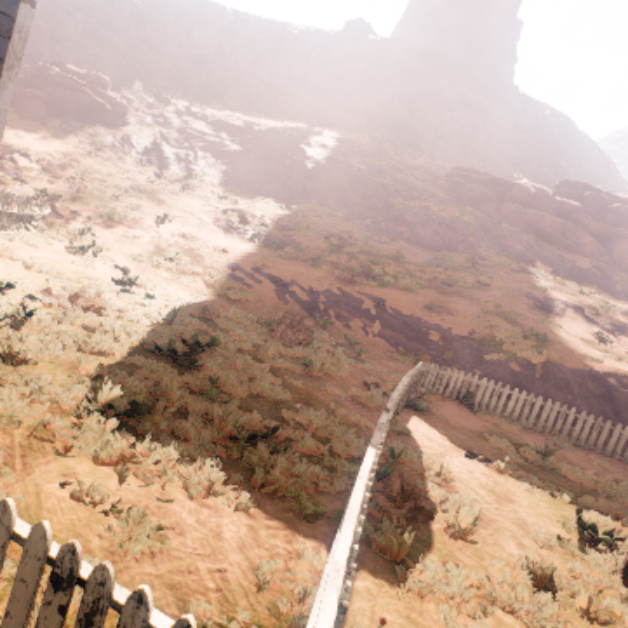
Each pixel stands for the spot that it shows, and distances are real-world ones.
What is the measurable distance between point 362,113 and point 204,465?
61058 millimetres

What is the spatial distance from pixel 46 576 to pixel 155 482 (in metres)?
1.80

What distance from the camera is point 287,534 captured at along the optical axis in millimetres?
5945

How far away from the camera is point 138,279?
1736cm

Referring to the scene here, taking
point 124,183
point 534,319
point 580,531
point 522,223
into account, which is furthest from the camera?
point 522,223

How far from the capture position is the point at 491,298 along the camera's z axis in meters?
27.1

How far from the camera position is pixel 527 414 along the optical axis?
1771 centimetres

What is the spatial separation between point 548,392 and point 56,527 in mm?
16993

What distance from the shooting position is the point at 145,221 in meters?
26.0

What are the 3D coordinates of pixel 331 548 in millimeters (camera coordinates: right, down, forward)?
(159, 2400, 5781)

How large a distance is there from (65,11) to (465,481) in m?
62.3

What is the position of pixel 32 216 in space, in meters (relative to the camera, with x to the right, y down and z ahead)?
(-10.39, -3.60, 19.74)

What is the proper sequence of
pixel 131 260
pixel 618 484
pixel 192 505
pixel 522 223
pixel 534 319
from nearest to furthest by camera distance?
pixel 192 505 < pixel 618 484 < pixel 131 260 < pixel 534 319 < pixel 522 223

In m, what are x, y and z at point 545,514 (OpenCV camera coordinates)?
(3.79, 3.29, 9.54)

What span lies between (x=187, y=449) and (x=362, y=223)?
3282 cm

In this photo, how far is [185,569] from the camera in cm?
483

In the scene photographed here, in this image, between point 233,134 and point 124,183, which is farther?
point 233,134

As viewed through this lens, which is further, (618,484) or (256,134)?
(256,134)

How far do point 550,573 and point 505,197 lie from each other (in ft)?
135

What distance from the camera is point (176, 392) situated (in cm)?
845

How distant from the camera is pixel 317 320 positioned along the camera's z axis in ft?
68.4

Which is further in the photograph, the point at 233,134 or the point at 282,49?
the point at 282,49

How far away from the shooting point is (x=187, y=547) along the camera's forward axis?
5125 mm
